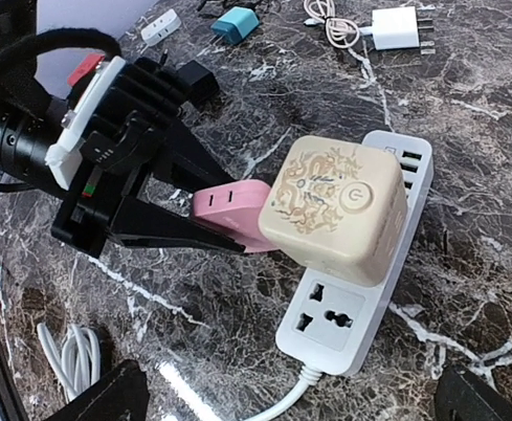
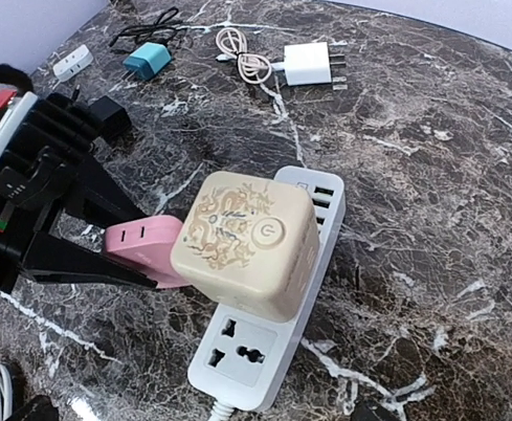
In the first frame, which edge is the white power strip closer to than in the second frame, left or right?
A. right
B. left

A.

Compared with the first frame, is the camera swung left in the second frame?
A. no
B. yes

A.

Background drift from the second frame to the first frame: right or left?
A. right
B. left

A.

